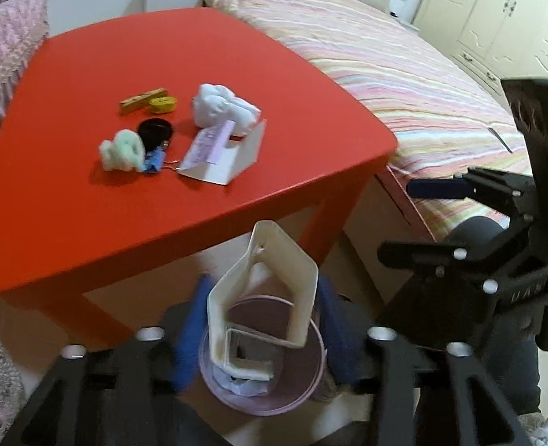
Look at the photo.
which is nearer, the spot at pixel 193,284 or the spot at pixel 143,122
the spot at pixel 143,122
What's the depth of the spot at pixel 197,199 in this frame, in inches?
8.6 in
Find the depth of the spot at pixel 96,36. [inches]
15.9 in
